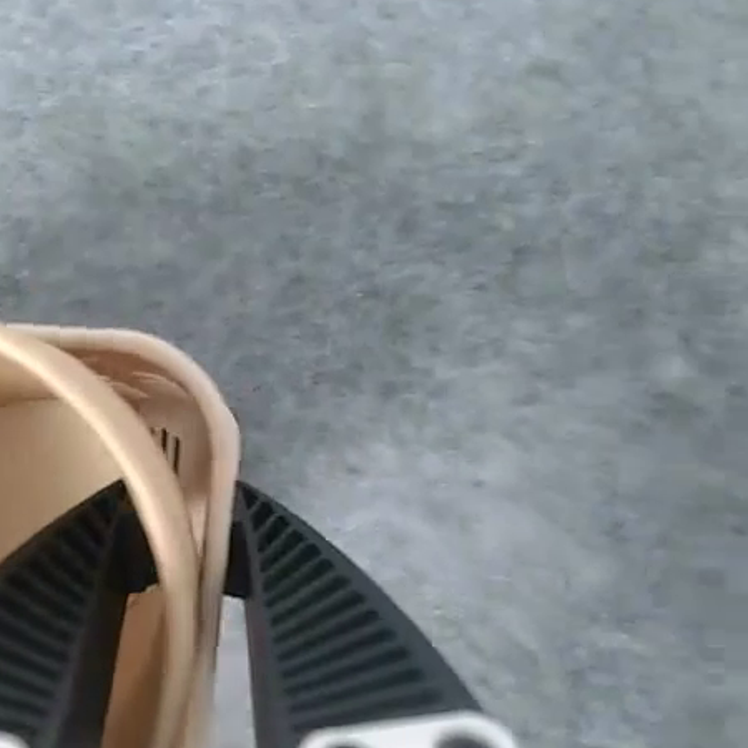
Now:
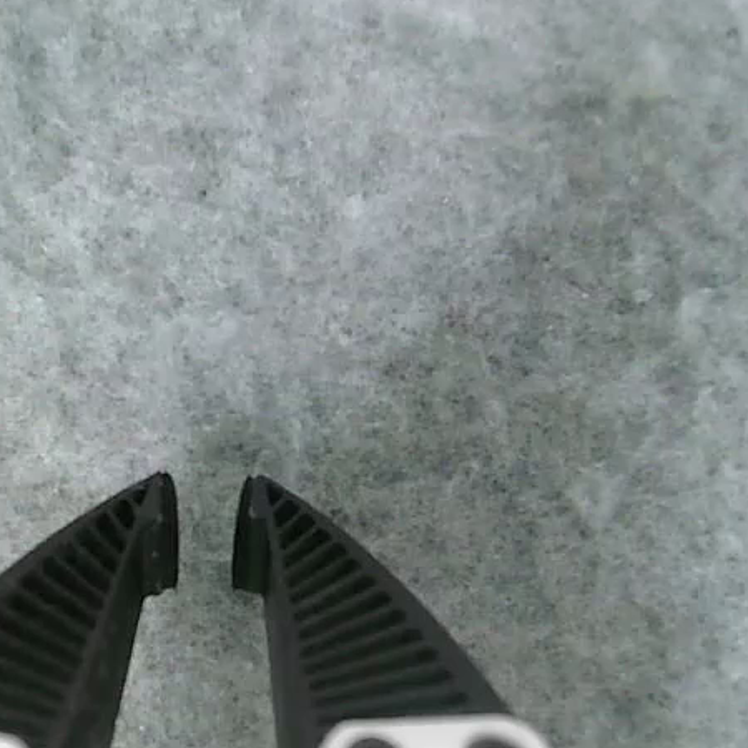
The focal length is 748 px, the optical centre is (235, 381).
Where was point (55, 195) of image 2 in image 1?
out of view
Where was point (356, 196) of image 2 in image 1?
out of view
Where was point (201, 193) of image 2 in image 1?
out of view
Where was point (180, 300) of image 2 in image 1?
out of view
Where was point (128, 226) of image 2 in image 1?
out of view
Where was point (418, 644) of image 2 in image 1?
on the gripper
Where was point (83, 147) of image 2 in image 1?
out of view
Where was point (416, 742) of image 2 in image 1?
on the gripper
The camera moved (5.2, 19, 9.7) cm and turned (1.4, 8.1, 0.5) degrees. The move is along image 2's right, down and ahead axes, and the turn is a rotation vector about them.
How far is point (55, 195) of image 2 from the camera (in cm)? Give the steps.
Match in image 1: out of view, so can't triangulate
Depth by eye ≈ 14.4 cm
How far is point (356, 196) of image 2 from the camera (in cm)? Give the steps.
Match in image 1: out of view, so can't triangulate
Depth by eye ≈ 14.5 cm
